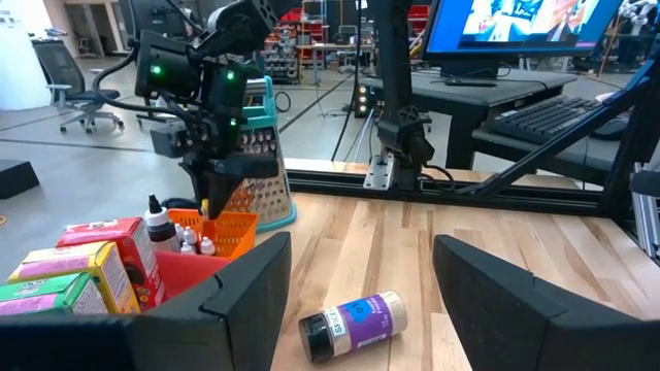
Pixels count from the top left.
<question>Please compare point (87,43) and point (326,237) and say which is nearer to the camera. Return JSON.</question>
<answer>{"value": "point (326,237)"}</answer>
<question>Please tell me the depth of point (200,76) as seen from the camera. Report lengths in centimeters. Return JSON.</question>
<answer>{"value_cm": 41.5}</answer>
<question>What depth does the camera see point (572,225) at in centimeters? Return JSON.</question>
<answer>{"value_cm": 57.2}</answer>
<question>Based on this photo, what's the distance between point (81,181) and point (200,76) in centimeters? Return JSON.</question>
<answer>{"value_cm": 298.6}</answer>
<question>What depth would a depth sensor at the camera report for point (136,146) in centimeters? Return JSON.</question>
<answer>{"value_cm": 343.0}</answer>
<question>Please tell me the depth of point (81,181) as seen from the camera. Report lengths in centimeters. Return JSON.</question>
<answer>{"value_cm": 271.9}</answer>
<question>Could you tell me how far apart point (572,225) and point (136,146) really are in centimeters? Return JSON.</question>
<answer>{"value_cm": 379.3}</answer>
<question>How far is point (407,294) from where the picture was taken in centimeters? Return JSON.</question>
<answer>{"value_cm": 43.3}</answer>
